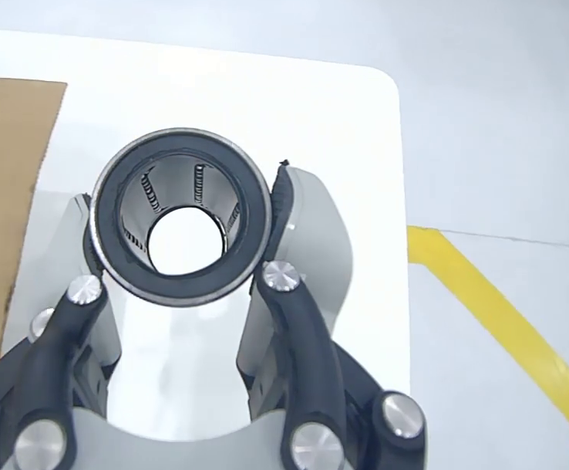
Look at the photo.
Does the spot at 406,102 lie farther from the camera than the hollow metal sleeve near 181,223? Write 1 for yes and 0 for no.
1

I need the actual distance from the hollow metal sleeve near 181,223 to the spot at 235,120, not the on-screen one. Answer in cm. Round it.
Close to 12 cm.

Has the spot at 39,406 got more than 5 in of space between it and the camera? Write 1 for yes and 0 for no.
0

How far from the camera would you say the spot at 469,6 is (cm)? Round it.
The camera is 134 cm from the spot at 469,6.

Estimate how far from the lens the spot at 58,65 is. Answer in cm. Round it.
The depth is 33 cm.

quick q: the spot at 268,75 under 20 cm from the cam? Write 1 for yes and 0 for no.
0

